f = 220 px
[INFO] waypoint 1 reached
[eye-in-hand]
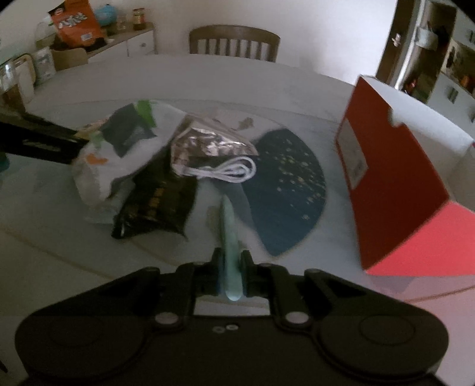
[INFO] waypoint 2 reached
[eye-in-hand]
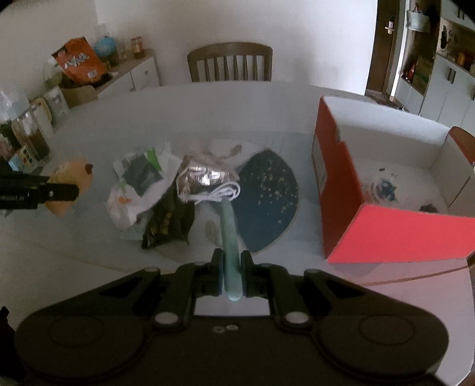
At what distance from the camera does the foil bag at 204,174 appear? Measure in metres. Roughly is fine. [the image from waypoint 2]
0.28 metres
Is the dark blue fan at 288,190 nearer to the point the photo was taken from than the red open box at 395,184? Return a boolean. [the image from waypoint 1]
false
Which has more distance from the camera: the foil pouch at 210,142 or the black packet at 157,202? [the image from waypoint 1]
the foil pouch
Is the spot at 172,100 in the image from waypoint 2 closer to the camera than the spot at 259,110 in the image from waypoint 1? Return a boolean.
false
